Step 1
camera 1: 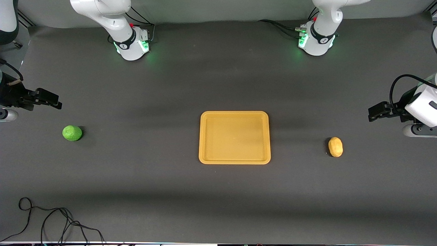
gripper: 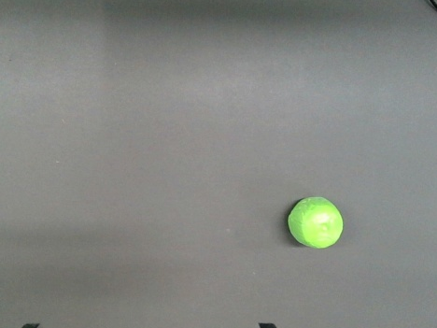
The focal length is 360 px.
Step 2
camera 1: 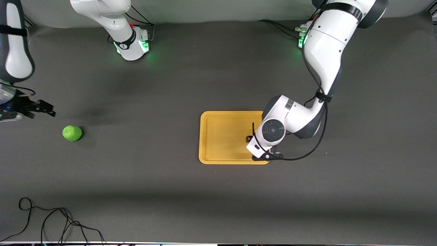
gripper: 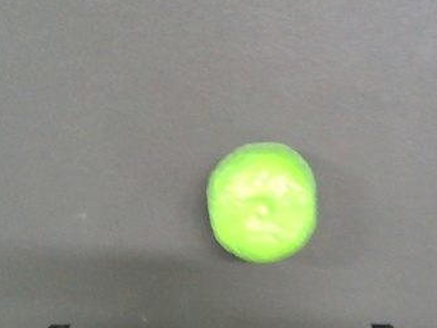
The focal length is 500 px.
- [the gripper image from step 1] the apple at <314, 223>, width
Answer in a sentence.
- Side to side, the width of the apple at <314, 223> is about 7.7 cm.
